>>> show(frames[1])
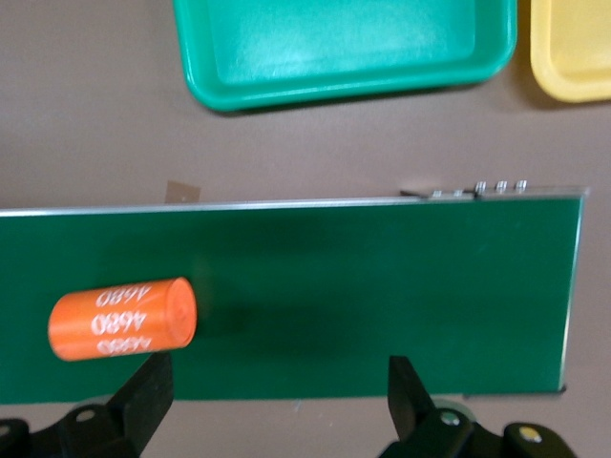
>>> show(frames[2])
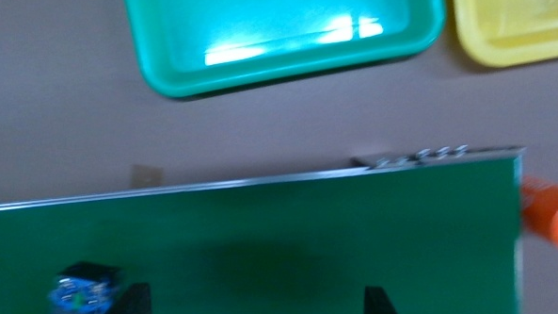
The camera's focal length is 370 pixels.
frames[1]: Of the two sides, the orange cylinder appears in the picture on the left.
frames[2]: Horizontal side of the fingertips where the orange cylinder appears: right
